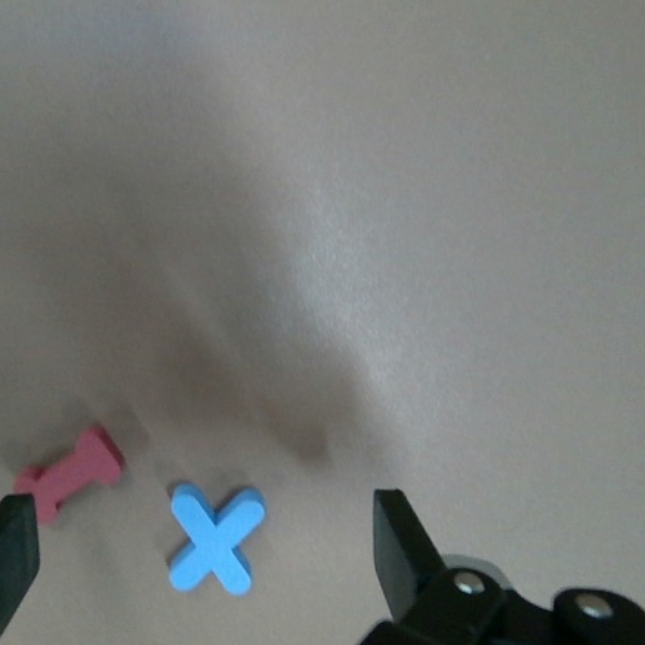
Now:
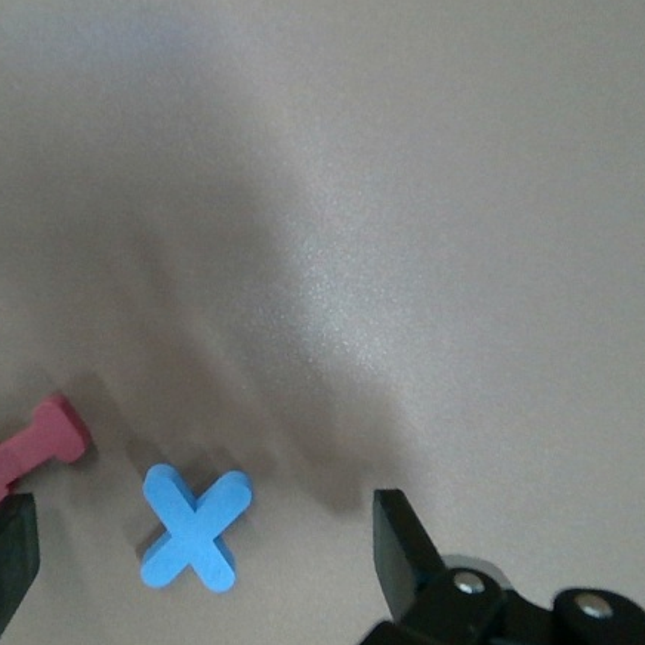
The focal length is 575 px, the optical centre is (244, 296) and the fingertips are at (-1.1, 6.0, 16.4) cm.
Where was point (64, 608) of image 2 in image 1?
[105, 610]
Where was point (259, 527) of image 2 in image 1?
[271, 538]
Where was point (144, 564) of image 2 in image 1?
[172, 571]
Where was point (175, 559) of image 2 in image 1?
[199, 567]
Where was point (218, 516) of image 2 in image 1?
[235, 529]
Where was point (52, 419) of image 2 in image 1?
[91, 445]
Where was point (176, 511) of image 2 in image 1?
[200, 524]
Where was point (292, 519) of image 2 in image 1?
[299, 529]
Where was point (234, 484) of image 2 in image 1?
[249, 501]
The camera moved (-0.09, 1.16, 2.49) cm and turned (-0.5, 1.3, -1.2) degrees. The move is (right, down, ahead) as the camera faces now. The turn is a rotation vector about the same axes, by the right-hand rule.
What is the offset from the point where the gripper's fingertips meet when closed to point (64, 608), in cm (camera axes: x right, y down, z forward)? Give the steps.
Match in image 1: (105, 610)
Lens distortion: small, but the parallax is too slight for a reliable depth
Estimated depth ≈ 15.9 cm
Right of the camera = (x - centre x) * depth / focal length = (64 - 244) * 15.9 / 575 = -5.0 cm
Down from the camera = (y - centre y) * depth / focal length = (608 - 296) * 15.9 / 575 = 8.6 cm
From the fingertips = (right, down, depth) - fingertips = (-5.0, 8.6, 15.9) - (-1.1, 6.0, 16.4) = (-3.9, 2.6, -0.5) cm
Is that point where the fingertips would close? no
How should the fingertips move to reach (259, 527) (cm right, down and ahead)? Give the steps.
Match in image 1: (271, 538)
Lens distortion: small
Corrected for the turn = (271, 538) rotated by (0.5, -1.3, 1.2) degrees = (253, 532)
Parallax in x = 253 - 259 = -6 px, too small to triangulate
Estimated depth ≈ 16.1 cm
Right of the camera = (x - centre x) * depth / focal length = (259 - 244) * 16.1 / 575 = 0.4 cm
Down from the camera = (y - centre y) * depth / focal length = (527 - 296) * 16.1 / 575 = 6.5 cm
From the fingertips = (right, down, depth) - fingertips = (0.4, 6.5, 16.1) - (-1.1, 6.0, 16.4) = (1.5, 0.5, -0.3) cm
Is that point where the fingertips would close? yes
